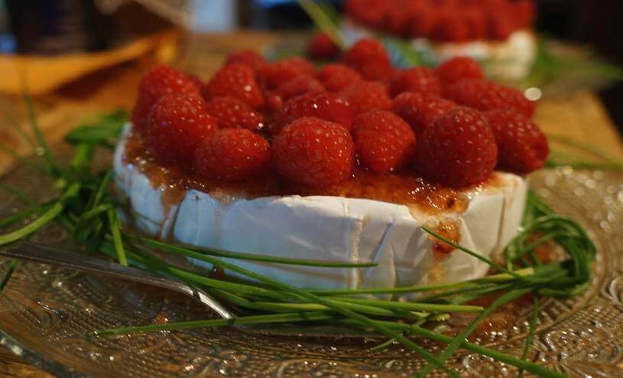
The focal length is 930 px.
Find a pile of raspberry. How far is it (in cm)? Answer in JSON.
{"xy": [339, 118], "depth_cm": 24.8}
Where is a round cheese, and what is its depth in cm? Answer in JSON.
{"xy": [331, 231], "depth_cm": 23.7}
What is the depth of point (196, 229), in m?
0.248
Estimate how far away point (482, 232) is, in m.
0.252
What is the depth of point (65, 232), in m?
0.271
